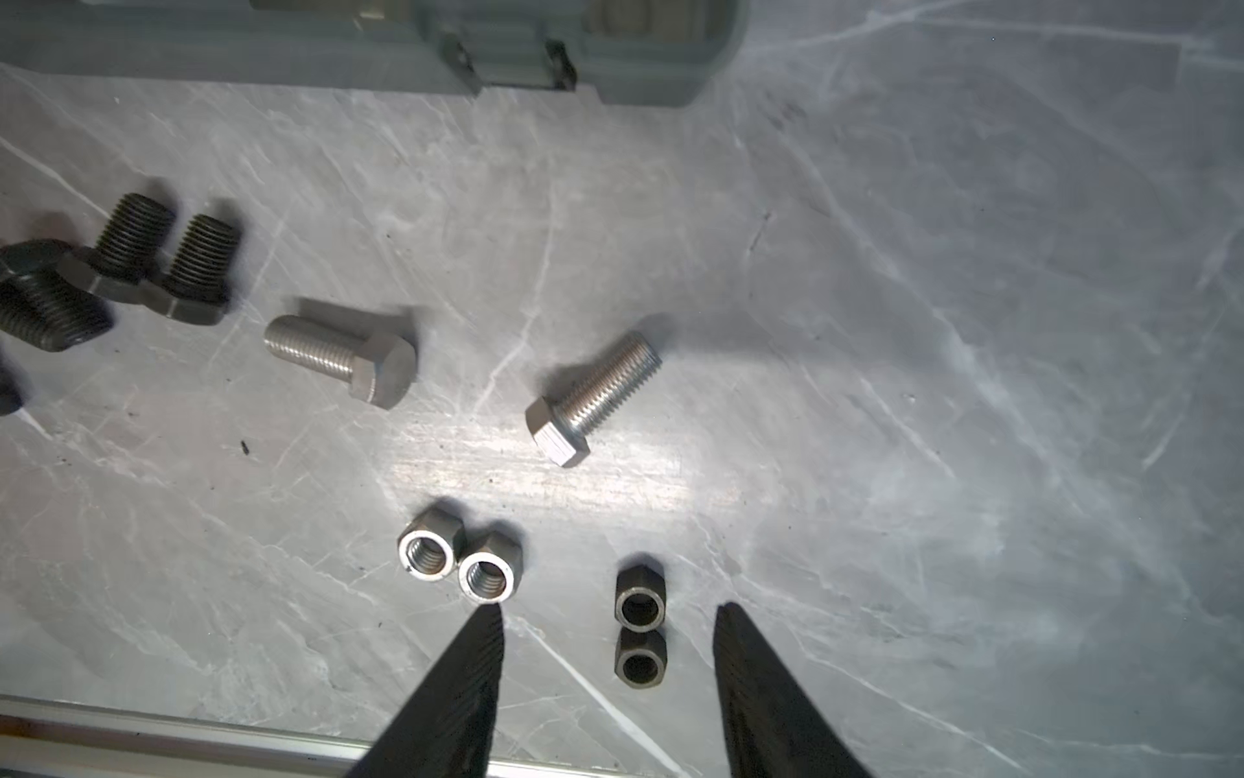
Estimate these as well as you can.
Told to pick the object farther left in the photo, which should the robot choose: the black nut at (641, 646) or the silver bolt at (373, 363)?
The silver bolt.
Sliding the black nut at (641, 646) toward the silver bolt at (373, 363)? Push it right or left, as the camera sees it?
Left.
